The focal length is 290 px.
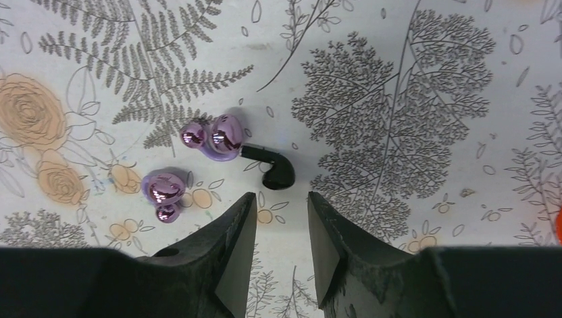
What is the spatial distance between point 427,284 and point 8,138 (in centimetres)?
20.8

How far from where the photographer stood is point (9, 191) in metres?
0.172

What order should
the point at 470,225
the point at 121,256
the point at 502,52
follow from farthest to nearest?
the point at 470,225 → the point at 502,52 → the point at 121,256

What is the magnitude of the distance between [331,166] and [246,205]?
0.176ft

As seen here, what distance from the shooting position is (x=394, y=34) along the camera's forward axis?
125 millimetres

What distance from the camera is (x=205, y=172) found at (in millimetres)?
158

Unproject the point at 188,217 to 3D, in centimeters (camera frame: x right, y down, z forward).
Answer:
(-5.5, 3.5, 17.1)

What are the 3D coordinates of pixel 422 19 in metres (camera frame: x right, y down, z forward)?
(0.060, -0.059, 0.122)

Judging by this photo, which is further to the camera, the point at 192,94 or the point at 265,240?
the point at 265,240

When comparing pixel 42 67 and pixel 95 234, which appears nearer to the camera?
pixel 42 67

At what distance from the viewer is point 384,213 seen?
16.2cm

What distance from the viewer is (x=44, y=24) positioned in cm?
13.3

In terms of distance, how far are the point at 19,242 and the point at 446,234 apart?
265 mm

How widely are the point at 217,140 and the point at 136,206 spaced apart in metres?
0.076

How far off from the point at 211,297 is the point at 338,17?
116 millimetres

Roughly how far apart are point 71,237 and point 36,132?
0.070 metres

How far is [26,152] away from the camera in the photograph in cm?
16.0

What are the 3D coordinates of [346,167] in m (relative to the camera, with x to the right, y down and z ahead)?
(0.034, 0.005, 0.152)

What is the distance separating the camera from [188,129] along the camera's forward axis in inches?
5.50

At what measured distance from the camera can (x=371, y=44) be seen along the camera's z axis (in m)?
0.128

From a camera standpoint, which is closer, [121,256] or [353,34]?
[121,256]

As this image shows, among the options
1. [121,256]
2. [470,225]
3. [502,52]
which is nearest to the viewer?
[121,256]

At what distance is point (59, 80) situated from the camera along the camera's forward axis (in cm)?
14.3
